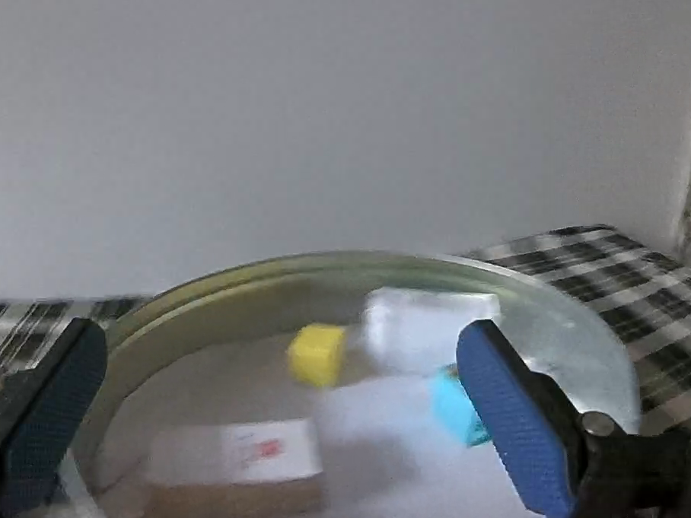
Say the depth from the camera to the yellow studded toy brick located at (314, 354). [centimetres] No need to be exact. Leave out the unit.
27
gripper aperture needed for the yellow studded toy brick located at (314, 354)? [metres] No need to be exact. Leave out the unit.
0.03
